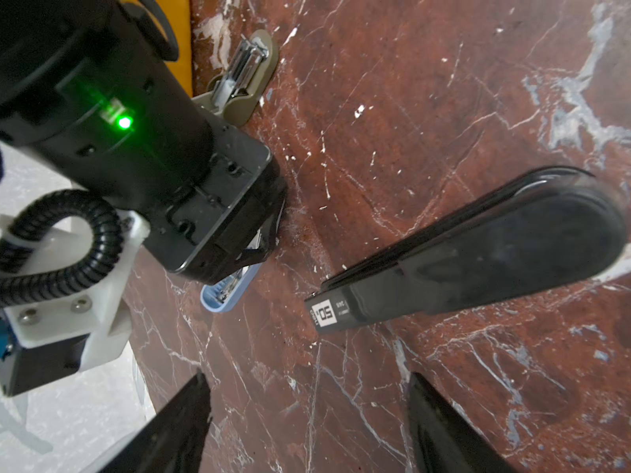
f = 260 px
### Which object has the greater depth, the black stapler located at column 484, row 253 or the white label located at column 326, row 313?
The white label is further away.

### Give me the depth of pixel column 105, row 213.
Its depth is about 10.3 centimetres.

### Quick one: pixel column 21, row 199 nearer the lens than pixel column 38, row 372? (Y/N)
N

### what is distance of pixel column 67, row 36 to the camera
Its depth is about 6.9 centimetres.

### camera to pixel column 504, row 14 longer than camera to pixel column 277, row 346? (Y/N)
N

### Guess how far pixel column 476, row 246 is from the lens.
It's about 9.1 centimetres away.

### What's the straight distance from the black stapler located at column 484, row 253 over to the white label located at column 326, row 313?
Roughly 9.4 centimetres in a straight line.

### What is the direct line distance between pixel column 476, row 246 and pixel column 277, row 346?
~20.1 centimetres

